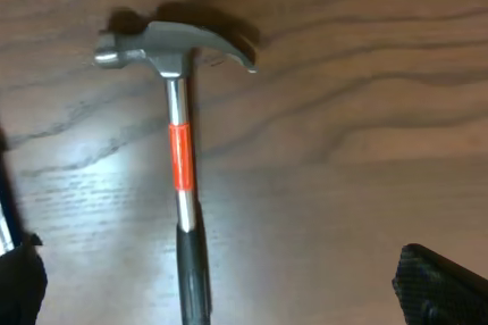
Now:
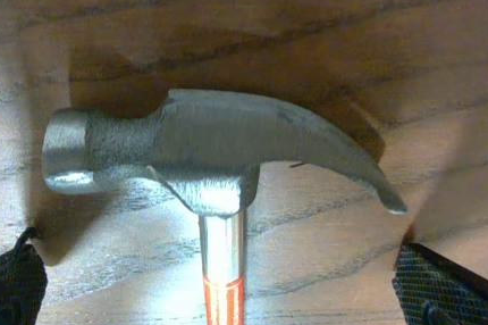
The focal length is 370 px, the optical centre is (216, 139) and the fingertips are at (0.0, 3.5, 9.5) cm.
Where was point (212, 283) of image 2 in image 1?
[172, 126]
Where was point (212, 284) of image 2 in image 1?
[173, 126]
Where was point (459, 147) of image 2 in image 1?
[292, 53]
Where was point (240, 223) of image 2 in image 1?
[183, 88]
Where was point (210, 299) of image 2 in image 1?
[172, 138]
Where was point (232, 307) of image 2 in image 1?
[183, 142]
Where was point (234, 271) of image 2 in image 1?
[184, 117]
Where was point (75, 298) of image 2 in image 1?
[98, 161]
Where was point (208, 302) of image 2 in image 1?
[171, 141]
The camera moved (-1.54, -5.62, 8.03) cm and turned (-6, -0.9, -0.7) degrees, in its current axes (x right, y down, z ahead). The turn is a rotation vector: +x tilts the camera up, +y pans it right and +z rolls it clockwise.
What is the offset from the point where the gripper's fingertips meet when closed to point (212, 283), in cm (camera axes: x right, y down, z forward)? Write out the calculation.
Same point in image 1: (172, 126)
Lens distortion: small
Corrected for the turn = (172, 126) rotated by (6, 0.9, 0.7) degrees = (178, 86)
Disparity in y = 86 - 283 = -197 px
Pixels from centre = 86 - 139 = -53 px
Depth = (focal length * move down - pixels from centre * move ahead) / disparity = (370 * (-5.62) - (-53) * 8.03) / (-197) = (-2079.4 - (-425.59)) / (-197) = -1653.81 / (-197) = 8.4 cm
Right of the camera = (x - centre x) * depth / focal length = (212 - 216) * 8.4 / 370 = -0.1 cm
Down from the camera = (y - centre y) * depth / focal length = (283 - 139) * 8.4 / 370 = 3.3 cm
Offset = (right, down, depth) - fingertips = (-0.1, 3.3, 8.4) - (0.0, 3.5, 9.5) = (-0.1, -0.2, -1.1) cm
Would closing now pinch that exact spot? yes
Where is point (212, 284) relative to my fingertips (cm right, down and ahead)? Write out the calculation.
Same point in image 1: (173, 126)
Lens distortion: small
Corrected for the turn = (173, 126) rotated by (6, 0.9, 0.7) degrees = (179, 86)
Disparity in y = 86 - 284 = -198 px
Pixels from centre = 86 - 139 = -53 px
Depth = (focal length * move down - pixels from centre * move ahead) / disparity = (370 * (-5.62) - (-53) * 8.03) / (-198) = (-2079.4 - (-425.59)) / (-198) = -1653.81 / (-198) = 8.4 cm
Right of the camera = (x - centre x) * depth / focal length = (212 - 216) * 8.4 / 370 = -0.1 cm
Down from the camera = (y - centre y) * depth / focal length = (284 - 139) * 8.4 / 370 = 3.3 cm
Offset = (right, down, depth) - fingertips = (-0.1, 3.3, 8.4) - (0.0, 3.5, 9.5) = (-0.1, -0.2, -1.1) cm
Would closing now pinch that exact spot? yes
